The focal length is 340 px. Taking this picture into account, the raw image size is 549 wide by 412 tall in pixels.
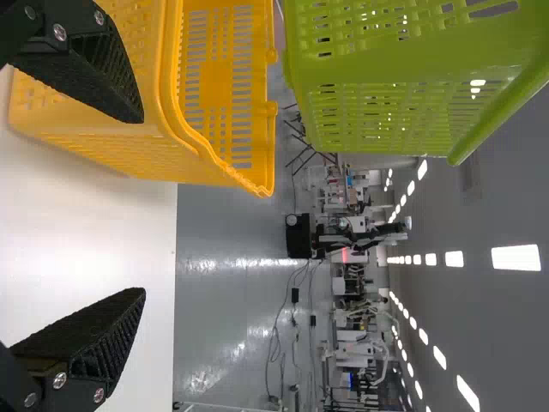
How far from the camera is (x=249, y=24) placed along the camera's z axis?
0.495 m

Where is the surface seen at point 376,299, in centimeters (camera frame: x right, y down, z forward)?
(191.5, 188.3, 660.3)

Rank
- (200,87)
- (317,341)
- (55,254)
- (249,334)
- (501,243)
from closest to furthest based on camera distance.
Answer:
(55,254) < (200,87) < (249,334) < (501,243) < (317,341)

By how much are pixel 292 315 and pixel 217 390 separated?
2.359 metres

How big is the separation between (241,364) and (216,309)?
0.697 meters

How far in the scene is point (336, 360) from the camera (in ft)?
22.852

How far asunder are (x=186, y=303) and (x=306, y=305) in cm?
395.7

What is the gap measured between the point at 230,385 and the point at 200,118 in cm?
248.2

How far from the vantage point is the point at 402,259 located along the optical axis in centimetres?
652.2

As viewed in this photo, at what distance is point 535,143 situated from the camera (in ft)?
10.830

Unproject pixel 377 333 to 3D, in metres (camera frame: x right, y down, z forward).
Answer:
(1.959, 2.576, 6.684)

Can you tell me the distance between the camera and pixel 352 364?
6735mm

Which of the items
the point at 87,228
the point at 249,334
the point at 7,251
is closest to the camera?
the point at 7,251

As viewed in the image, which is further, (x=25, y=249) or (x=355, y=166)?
(x=355, y=166)

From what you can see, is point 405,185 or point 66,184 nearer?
point 66,184

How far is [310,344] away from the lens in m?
5.771

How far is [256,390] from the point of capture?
9.854 feet

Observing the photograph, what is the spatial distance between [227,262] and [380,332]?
204.68 inches

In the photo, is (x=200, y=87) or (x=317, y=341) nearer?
(x=200, y=87)

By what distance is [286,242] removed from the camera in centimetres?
446.6

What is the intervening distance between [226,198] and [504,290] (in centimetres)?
362.9

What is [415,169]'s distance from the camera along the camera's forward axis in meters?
6.305

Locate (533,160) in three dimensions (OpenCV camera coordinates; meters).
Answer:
(2.563, -0.435, 3.367)
